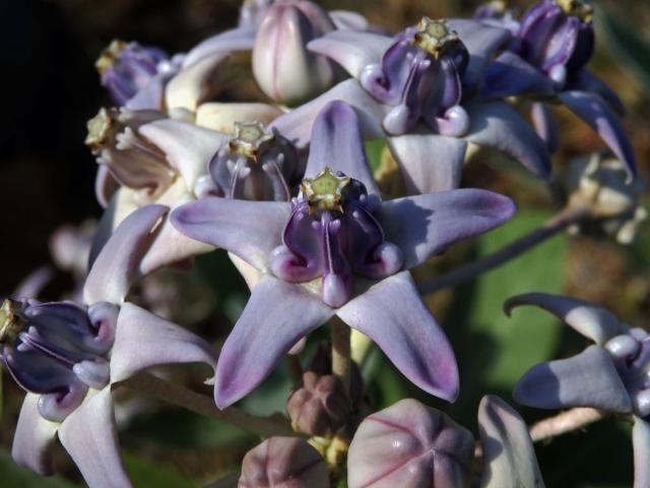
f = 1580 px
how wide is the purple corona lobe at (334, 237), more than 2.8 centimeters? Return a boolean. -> false
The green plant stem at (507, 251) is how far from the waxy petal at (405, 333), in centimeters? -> 5.8
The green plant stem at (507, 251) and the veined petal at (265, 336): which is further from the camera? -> green plant stem
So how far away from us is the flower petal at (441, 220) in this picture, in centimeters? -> 18.9
